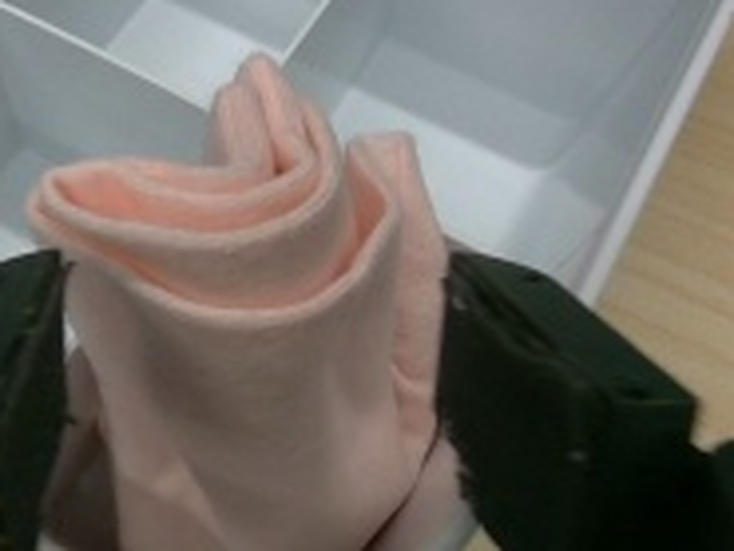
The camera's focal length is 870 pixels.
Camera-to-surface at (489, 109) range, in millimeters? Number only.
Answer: 230
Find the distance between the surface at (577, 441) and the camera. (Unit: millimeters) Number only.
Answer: 74
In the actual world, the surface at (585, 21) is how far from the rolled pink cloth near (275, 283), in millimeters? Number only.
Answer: 139
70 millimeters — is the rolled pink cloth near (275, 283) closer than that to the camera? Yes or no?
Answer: No.
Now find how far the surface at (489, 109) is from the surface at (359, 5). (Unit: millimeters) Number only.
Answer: 51
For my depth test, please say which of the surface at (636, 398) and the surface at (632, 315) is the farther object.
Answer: surface at (632, 315)
